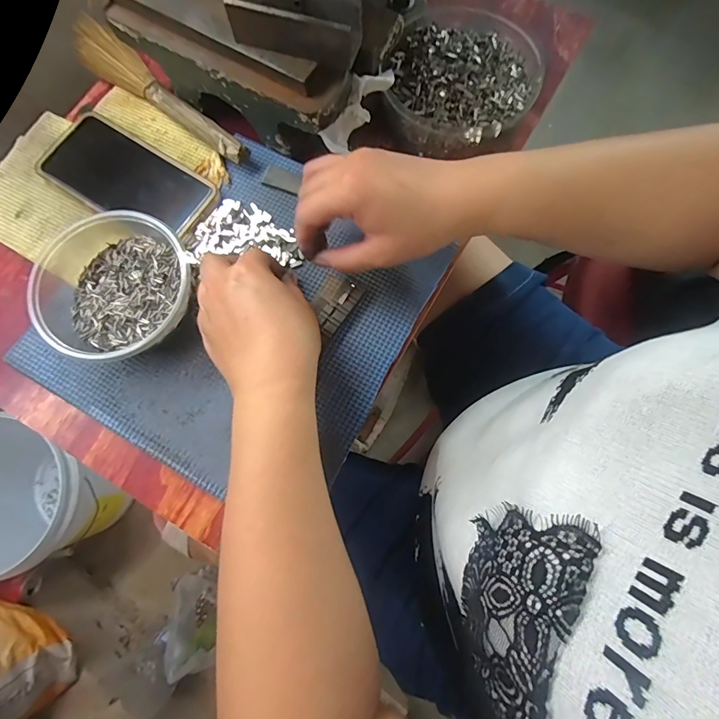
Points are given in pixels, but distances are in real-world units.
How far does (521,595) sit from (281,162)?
0.369m

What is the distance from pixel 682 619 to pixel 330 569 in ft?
0.542

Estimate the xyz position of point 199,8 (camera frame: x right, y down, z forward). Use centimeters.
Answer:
(-12.4, -27.2, 31.5)

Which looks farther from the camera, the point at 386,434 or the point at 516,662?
the point at 386,434

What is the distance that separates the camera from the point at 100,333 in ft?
1.030

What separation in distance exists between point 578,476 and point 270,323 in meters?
0.185

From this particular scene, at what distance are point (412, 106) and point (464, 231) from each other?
16.3cm

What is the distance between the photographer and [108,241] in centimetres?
32.8

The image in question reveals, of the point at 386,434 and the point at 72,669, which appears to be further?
the point at 386,434

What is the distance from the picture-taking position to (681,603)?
14.4cm

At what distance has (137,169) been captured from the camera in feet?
1.190

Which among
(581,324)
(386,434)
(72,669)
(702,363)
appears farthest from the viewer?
(386,434)

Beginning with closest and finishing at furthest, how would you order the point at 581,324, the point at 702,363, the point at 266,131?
the point at 702,363, the point at 266,131, the point at 581,324

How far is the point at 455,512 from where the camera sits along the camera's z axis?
0.281 meters

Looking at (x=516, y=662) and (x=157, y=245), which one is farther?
(x=157, y=245)

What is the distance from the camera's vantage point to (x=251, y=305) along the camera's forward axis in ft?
0.813

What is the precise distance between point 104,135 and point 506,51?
1.220 feet

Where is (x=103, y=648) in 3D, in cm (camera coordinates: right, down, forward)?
(-50.2, 56.7, 79.8)

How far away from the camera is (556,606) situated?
0.159 m

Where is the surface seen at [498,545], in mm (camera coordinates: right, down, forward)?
(69, 92, 202)

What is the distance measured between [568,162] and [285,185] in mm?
224

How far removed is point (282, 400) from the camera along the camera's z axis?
0.772 ft

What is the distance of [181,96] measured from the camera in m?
0.375
